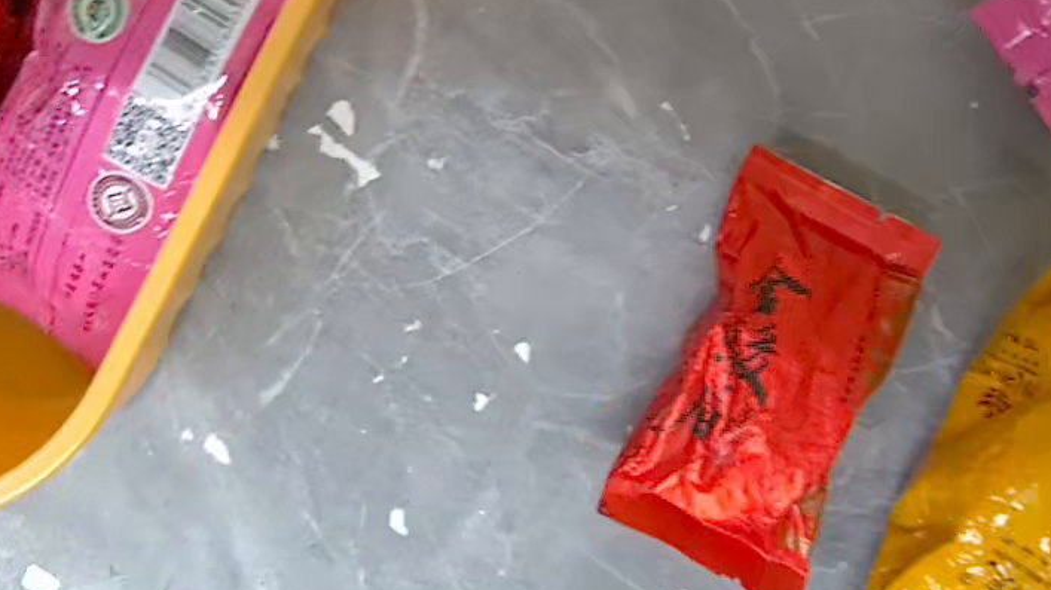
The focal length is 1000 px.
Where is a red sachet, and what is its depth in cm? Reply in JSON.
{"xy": [717, 483], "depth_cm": 24.9}
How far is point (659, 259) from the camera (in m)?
0.285
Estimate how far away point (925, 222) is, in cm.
28.2
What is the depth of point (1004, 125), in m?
0.284
